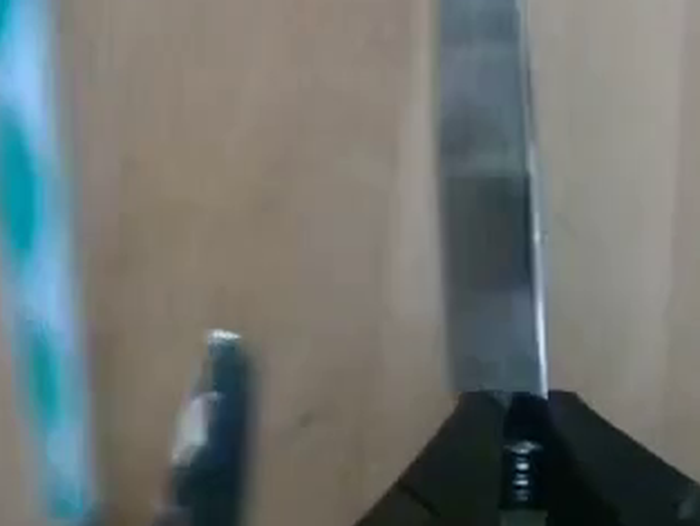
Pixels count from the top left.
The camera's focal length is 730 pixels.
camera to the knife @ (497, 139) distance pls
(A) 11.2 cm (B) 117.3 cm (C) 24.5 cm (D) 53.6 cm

A

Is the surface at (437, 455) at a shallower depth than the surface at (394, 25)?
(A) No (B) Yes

B

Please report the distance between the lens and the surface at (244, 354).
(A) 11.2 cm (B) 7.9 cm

A

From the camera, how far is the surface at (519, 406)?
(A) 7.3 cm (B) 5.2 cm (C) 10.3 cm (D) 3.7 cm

C

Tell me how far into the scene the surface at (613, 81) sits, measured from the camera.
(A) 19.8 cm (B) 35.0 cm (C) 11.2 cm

C

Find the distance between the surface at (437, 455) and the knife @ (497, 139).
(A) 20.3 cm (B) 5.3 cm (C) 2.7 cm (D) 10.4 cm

B

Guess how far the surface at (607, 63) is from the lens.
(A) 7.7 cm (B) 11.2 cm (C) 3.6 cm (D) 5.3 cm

B

